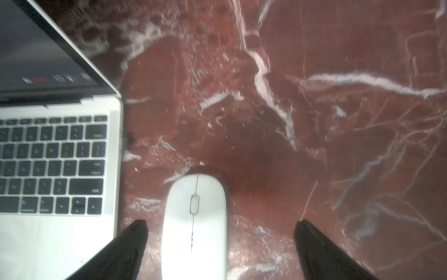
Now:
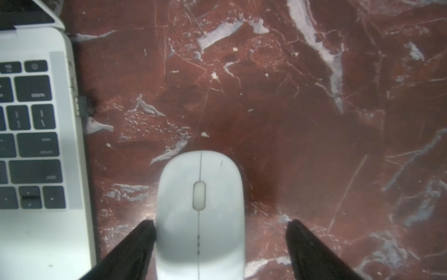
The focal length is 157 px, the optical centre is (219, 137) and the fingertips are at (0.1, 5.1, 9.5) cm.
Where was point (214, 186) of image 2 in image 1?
[205, 198]
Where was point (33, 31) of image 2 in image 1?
[103, 98]
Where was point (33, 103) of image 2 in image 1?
[94, 140]
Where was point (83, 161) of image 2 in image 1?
[118, 180]
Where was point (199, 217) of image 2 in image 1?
[194, 220]
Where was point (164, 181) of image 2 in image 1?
[170, 196]
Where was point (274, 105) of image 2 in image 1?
[249, 144]
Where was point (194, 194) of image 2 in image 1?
[191, 203]
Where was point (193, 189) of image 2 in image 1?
[190, 200]
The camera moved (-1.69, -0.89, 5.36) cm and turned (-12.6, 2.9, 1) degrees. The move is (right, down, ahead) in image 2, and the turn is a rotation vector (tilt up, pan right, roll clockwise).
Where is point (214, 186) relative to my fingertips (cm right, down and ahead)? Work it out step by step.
Same point in image 1: (205, 198)
Lens distortion: small
Corrected for the turn = (205, 198) rotated by (12.6, -2.9, -1) degrees = (199, 161)
Disparity in y = 161 − 186 = -25 px
Pixels from centre = 161 − 137 = 24 px
Depth = (focal length × move down − pixels from centre × move ahead) ÷ disparity = (157 × (-0.89) − 24 × 5.36) ÷ (-25) = (-139.73 − 128.64) ÷ (-25) = -268.37 ÷ (-25) = 10.7 cm
Right of the camera ≈ -0.4 cm
Down from the camera ≈ 3.1 cm
From the fingertips = (right, down, depth) − fingertips = (-0.4, 3.1, 10.7) − (0.1, 5.1, 9.5) = (-0.5, -2.0, 1.2) cm
Between the fingers? no
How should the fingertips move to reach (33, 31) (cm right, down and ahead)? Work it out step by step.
Same point in image 1: (103, 98)
Lens distortion: small
Corrected for the turn = (103, 98) rotated by (12.6, -2.9, -1) degrees = (78, 58)
Disparity in x = 78 − 33 = 45 px
Pixels from centre = 78 − 219 = -141 px
Depth = (focal length × move right − pixels from centre × move ahead) ÷ disparity = (157 × (-1.69) − (-141) × 5.36) ÷ 45 = (-265.33 − (-755.76)) ÷ 45 = 490.43 ÷ 45 = 10.9 cm
Right of the camera ≈ -13.0 cm
Down from the camera ≈ -6.9 cm
From the fingertips = (right, down, depth) − fingertips = (-13.0, -6.9, 10.9) − (0.1, 5.1, 9.5) = (-13.1, -12.0, 1.4) cm
Between the fingers? no
